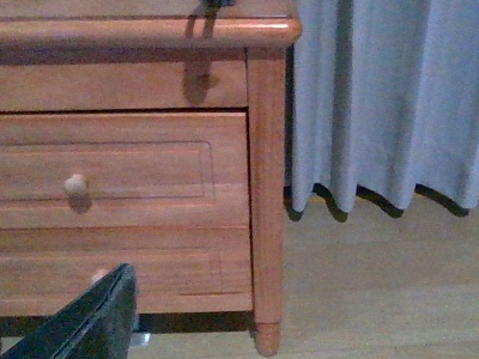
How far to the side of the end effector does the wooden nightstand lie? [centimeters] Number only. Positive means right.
-20.5
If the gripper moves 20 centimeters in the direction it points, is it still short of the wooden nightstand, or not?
yes
